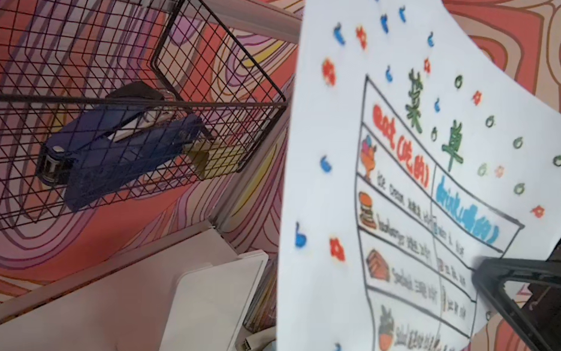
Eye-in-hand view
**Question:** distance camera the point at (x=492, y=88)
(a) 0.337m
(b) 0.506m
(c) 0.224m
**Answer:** (c) 0.224m

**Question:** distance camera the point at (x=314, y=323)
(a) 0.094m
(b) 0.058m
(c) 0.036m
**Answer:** (a) 0.094m

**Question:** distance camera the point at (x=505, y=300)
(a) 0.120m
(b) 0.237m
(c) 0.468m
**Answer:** (b) 0.237m

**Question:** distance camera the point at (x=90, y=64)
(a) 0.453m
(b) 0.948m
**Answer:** (a) 0.453m

